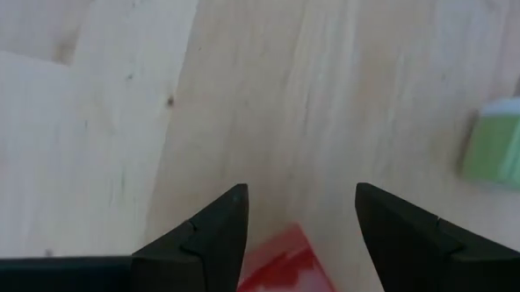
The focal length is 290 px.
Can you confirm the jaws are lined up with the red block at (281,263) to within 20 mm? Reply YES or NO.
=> NO.
